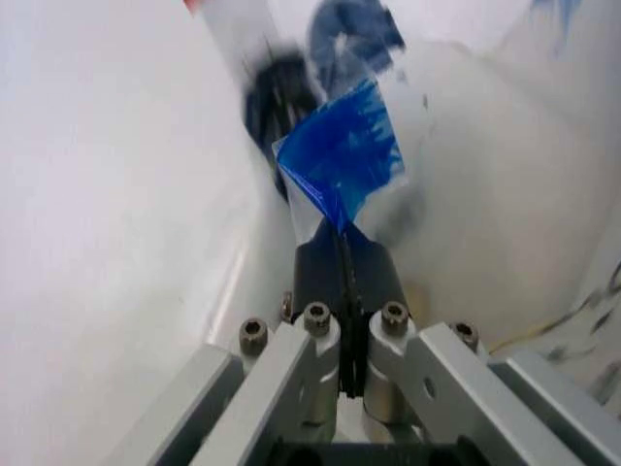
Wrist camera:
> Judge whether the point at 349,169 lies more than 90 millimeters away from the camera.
Yes.
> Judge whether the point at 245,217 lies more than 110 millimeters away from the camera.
Yes.
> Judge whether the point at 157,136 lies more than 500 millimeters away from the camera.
No.
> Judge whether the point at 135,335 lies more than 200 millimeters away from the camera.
Yes.
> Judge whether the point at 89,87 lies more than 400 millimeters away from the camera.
No.
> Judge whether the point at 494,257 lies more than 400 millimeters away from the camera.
No.
